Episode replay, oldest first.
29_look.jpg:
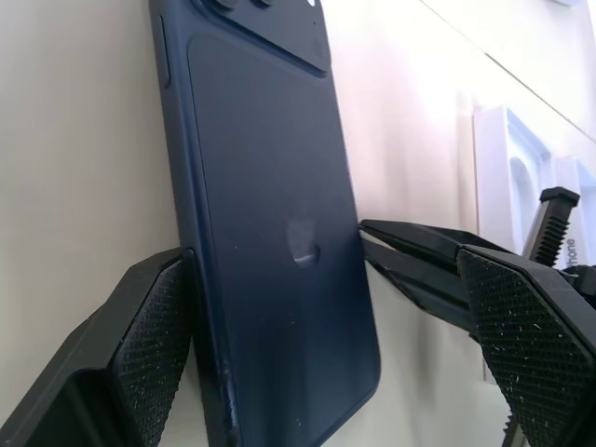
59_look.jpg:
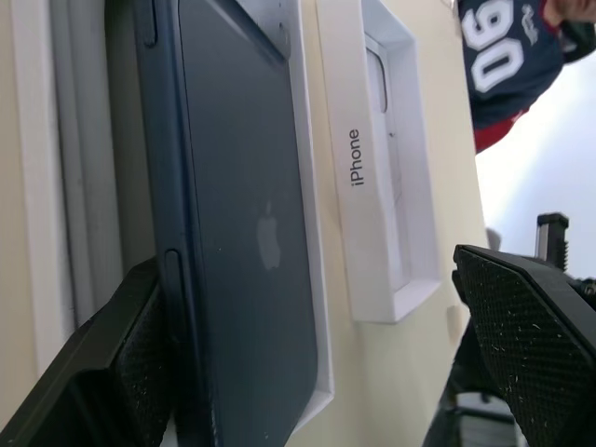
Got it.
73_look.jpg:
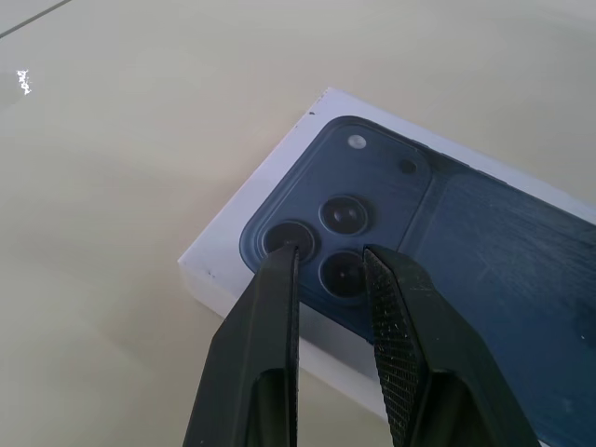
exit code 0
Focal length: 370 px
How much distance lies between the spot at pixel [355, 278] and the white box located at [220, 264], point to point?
40 mm
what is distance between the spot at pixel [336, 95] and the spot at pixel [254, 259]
79 mm
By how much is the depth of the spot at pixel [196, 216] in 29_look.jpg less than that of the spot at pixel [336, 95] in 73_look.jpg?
62 mm
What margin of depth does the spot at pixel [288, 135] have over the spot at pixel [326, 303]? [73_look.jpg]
32 mm
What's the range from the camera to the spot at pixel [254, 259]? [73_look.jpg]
108 mm
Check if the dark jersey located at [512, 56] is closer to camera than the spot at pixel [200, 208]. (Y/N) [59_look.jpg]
N
